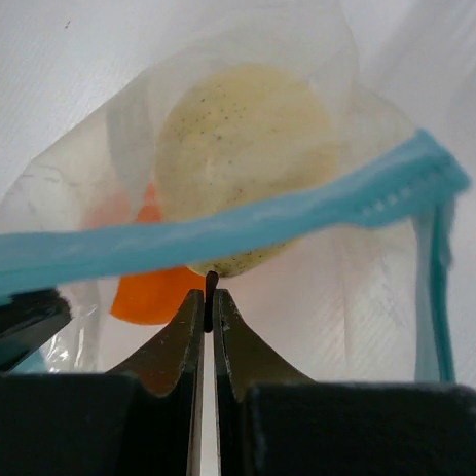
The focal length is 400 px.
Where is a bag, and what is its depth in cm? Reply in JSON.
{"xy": [251, 131], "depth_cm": 13.4}
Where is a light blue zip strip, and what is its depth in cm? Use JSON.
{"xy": [417, 176], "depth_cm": 22.7}
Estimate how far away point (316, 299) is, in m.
0.247
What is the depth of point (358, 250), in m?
0.240
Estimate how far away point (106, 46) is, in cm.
25.3
